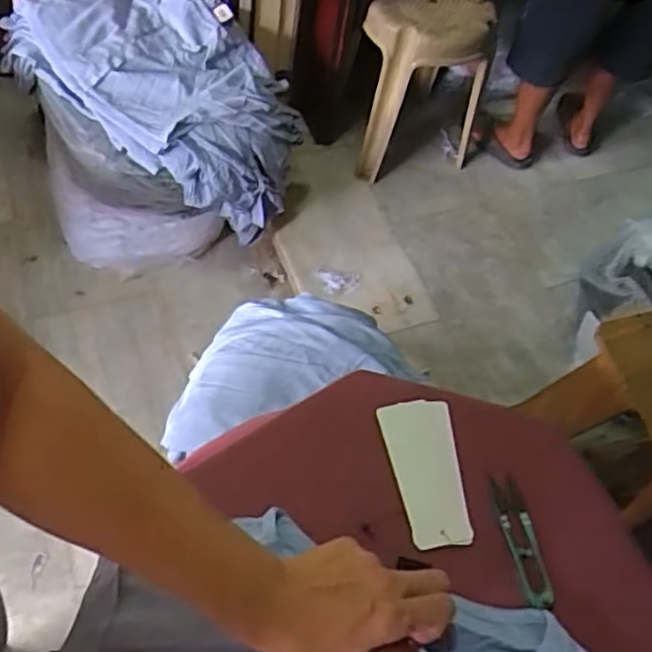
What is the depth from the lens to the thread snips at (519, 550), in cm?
52.8
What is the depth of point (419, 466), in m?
0.554
